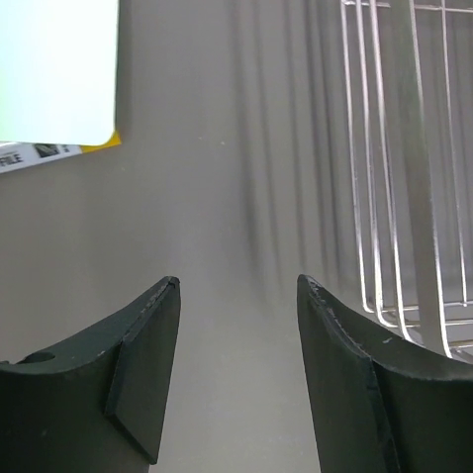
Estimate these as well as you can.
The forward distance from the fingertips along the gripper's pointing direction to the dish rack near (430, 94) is 17 cm.
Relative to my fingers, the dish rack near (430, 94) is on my right.
